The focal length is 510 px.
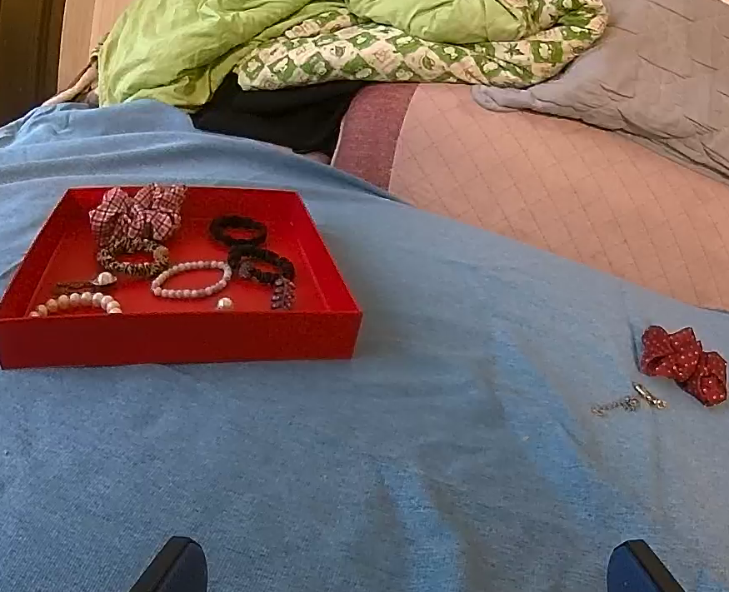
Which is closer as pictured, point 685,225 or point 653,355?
point 653,355

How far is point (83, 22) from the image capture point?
1.065 meters

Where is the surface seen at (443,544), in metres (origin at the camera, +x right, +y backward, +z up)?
(0.036, -0.212, -0.114)

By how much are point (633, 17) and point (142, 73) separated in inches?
29.62

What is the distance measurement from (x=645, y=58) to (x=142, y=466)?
0.773 metres

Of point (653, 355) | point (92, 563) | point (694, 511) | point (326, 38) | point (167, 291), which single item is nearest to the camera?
point (92, 563)

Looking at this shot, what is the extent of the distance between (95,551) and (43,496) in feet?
0.140

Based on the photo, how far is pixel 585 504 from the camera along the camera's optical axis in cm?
24.9

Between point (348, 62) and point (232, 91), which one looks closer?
point (348, 62)

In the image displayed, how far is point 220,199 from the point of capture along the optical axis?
494mm

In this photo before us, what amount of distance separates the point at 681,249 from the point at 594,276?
173 mm

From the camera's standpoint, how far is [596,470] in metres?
0.275

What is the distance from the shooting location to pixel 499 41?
25.58 inches

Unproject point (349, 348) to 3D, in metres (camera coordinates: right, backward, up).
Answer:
(-0.010, -0.337, -0.035)

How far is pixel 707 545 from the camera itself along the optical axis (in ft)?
0.752

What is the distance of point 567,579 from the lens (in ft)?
0.663

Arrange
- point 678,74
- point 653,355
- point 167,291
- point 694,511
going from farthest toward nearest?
point 678,74 > point 653,355 > point 167,291 > point 694,511

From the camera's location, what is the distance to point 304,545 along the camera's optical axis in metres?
0.202

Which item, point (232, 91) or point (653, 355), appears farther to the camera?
point (232, 91)

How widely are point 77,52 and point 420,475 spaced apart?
139.1cm

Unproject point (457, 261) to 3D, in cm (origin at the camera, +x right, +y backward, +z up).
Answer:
(9.5, -52.2, 3.6)

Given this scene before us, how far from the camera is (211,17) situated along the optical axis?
2.347 ft

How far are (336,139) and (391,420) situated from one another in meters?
0.601
